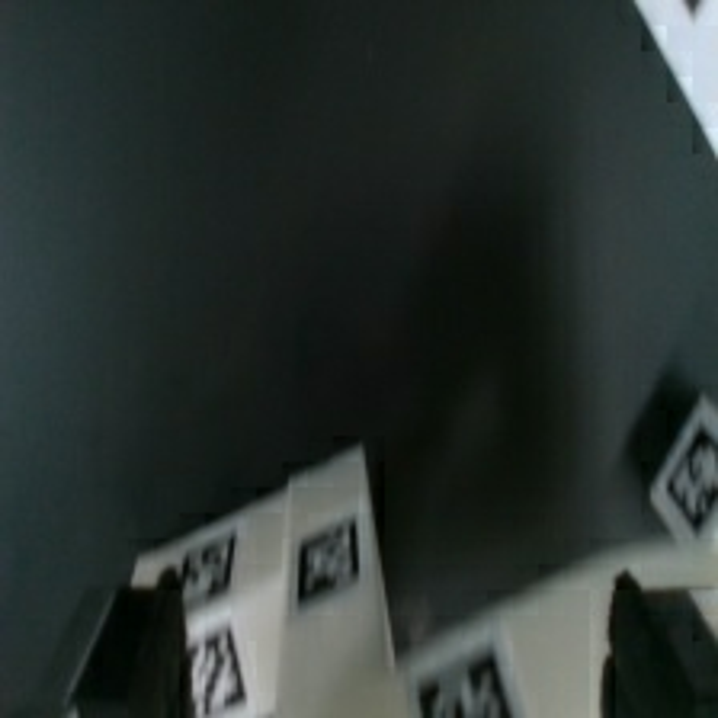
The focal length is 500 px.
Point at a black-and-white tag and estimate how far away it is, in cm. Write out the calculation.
Position in the image: (328, 562)
Edges: (299, 562), (357, 562)
Apparent span = 357 - 299 = 58 px
Actual span ≈ 2.1 cm
Distance = focal length × actual span / apparent span = 500 × 2.1 / 58 = 18.1 cm
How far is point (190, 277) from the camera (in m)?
0.18
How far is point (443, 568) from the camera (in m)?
0.21
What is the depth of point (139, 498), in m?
0.20
